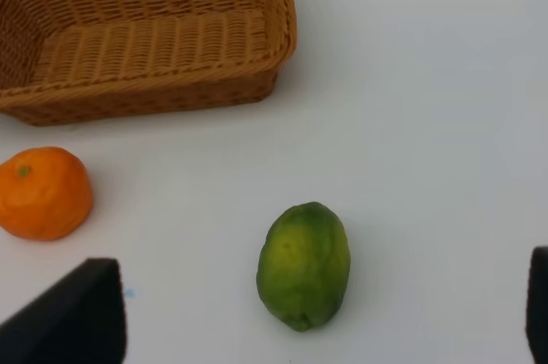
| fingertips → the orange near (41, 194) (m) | 0.372 |
